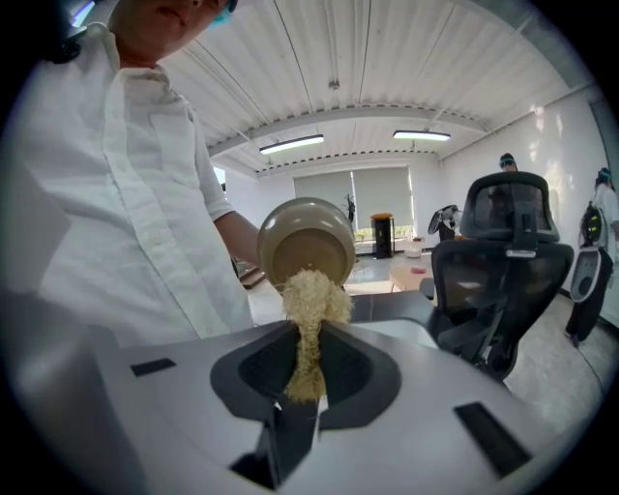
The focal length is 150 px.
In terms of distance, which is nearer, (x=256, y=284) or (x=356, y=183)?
(x=256, y=284)

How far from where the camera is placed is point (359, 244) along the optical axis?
3841 millimetres

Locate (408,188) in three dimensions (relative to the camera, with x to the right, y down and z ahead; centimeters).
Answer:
(264.7, -165.6, 339.4)

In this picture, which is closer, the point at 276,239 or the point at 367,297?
the point at 276,239

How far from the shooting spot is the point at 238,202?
410.2 centimetres

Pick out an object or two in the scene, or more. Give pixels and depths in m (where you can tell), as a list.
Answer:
- scrubber (312, 310): 0.101 m
- black office chair (508, 252)

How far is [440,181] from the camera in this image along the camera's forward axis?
306.2cm

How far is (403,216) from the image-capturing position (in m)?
3.57

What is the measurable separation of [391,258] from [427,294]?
10.208ft

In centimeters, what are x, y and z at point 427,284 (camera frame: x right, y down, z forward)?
(68.2, 21.2, 71.2)

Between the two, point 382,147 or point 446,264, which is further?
point 382,147

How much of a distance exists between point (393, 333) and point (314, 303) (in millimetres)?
438

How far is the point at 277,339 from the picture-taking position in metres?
0.07

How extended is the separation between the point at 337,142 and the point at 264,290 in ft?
11.32

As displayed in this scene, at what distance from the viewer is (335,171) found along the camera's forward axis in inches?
144.39

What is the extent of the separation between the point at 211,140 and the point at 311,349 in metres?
3.34

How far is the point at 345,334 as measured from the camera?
0.261 feet

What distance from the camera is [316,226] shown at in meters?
0.11
